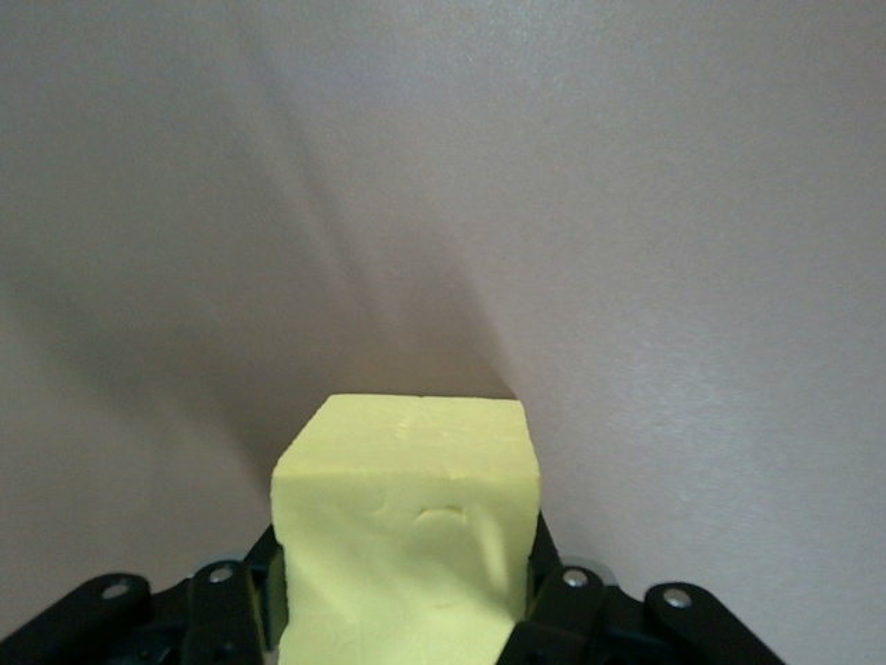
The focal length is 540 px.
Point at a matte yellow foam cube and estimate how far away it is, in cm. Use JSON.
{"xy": [404, 498], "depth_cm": 12.1}
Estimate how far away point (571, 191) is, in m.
0.165
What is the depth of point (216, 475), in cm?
18.6
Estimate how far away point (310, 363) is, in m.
0.177
